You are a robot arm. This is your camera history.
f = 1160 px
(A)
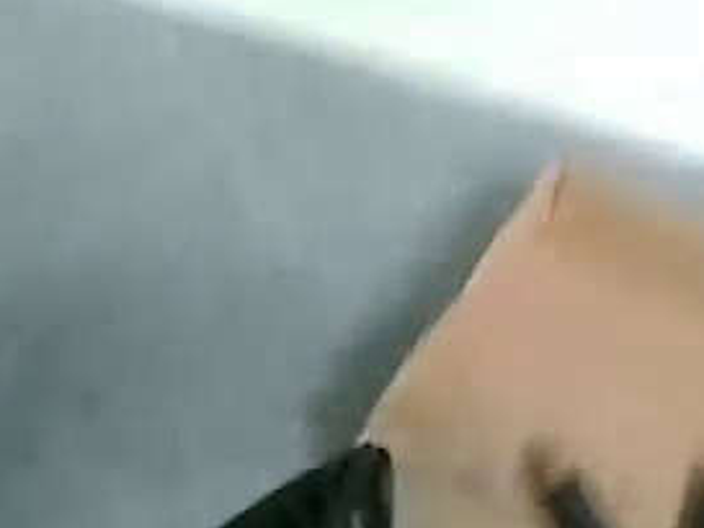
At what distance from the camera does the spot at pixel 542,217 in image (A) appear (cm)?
46 centimeters
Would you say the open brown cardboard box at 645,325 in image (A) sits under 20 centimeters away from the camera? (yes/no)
No
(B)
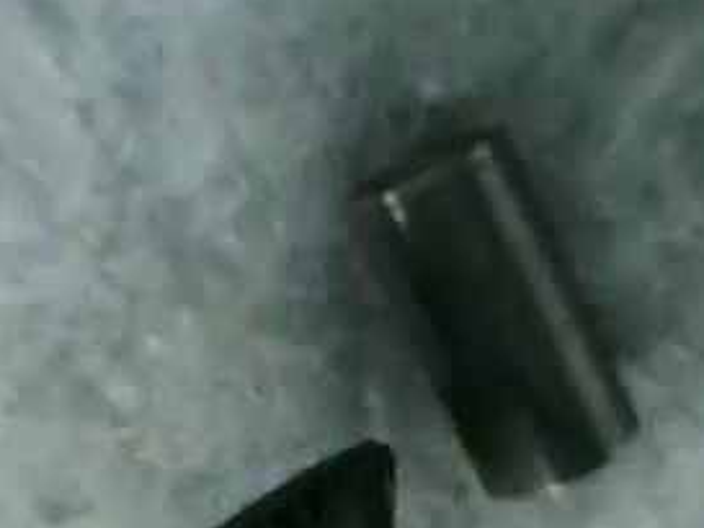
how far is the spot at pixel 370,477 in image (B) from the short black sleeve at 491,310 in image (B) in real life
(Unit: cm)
2 centimeters
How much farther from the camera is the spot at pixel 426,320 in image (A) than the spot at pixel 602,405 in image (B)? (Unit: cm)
35 centimeters
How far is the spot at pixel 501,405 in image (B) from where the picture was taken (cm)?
11 centimeters
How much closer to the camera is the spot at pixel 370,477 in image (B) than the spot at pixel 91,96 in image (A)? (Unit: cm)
42 centimeters
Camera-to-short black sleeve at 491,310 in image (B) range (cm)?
11 centimeters
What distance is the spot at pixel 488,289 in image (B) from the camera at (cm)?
11 centimeters
